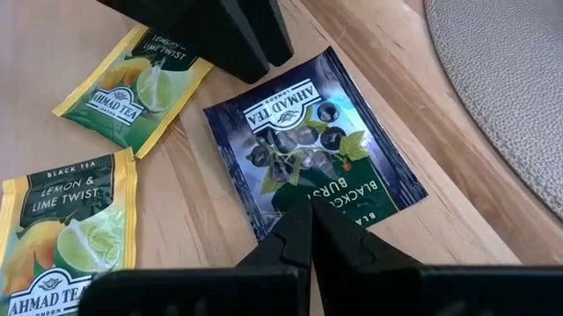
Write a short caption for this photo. Tea sachets on a wooden surface
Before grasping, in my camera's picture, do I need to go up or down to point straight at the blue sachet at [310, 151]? Up
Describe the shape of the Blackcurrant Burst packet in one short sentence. It is a flat, roughly square packet.
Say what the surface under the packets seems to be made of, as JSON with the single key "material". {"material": "wood"}
